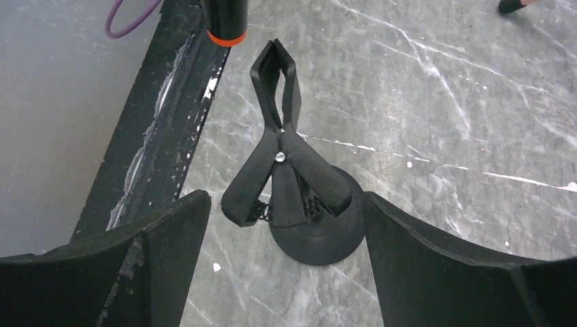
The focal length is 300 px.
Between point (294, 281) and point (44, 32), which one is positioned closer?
point (294, 281)

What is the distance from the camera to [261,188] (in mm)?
118

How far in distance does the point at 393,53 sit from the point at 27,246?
1.708 feet

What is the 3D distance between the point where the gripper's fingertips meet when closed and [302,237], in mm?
184

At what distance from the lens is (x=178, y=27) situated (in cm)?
42.1

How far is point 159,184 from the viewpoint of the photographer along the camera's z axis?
1.200 ft

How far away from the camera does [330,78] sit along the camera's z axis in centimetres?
37.1

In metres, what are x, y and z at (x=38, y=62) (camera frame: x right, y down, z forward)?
(-0.390, -0.152, 0.446)

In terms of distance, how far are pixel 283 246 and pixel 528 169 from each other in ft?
0.897

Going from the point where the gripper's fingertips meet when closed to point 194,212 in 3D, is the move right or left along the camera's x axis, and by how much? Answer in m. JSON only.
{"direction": "left", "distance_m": 0.038}

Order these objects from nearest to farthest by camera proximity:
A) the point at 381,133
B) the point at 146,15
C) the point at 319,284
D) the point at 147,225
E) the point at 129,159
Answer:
the point at 147,225
the point at 319,284
the point at 381,133
the point at 129,159
the point at 146,15

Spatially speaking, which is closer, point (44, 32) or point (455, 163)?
point (455, 163)

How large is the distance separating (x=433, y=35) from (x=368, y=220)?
327 mm

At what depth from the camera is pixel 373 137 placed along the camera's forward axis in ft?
1.125

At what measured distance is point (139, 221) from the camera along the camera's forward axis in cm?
10.3

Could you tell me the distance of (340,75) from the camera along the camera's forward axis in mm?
369

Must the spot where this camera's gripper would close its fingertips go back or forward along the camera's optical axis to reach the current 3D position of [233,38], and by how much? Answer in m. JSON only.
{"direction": "forward", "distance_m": 0.087}

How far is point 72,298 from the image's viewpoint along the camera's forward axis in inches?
2.37

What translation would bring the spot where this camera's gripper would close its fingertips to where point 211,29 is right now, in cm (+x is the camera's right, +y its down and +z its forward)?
(-5.9, -12.3, 8.1)

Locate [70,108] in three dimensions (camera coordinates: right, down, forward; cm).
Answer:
(-31.7, -7.6, 41.5)

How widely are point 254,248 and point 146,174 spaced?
0.168 metres

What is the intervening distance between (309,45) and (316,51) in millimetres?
13

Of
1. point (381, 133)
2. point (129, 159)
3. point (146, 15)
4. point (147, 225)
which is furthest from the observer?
point (146, 15)

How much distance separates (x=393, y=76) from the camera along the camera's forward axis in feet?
1.177

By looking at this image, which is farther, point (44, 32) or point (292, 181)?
point (44, 32)

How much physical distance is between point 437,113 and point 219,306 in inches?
12.89

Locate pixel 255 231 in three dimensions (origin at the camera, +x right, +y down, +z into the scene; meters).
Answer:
(-0.043, 0.078, 0.335)
